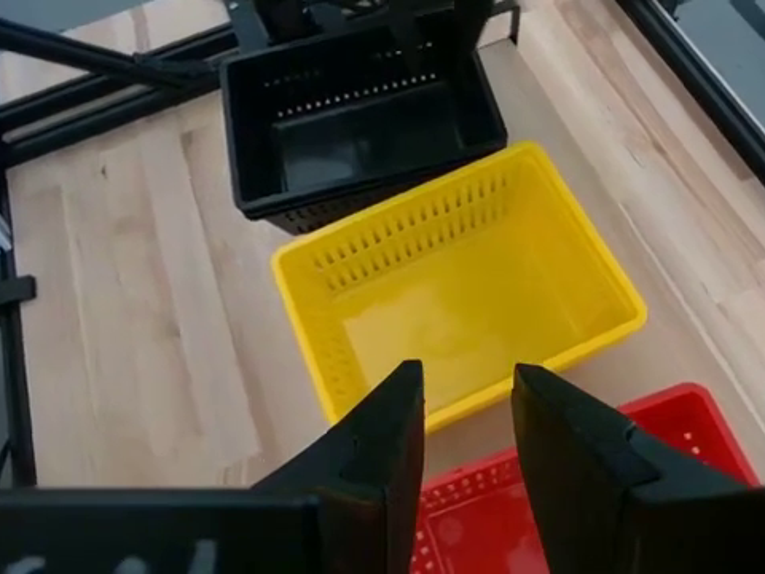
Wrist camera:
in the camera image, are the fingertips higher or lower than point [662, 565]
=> higher
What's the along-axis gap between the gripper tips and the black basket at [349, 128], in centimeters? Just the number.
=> 29.2
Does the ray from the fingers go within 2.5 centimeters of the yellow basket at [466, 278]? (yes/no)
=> no
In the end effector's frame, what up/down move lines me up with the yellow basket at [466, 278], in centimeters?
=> down 4.7
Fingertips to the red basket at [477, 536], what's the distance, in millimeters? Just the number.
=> 189
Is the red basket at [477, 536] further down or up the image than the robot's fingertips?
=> down
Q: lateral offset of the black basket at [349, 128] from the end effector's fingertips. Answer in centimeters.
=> left 6.5
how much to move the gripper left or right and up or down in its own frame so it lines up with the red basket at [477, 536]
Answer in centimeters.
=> right 1.6, then down 15.4
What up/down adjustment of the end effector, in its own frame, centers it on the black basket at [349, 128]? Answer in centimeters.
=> up 3.4
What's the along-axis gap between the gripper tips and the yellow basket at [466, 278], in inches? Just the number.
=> 7.8
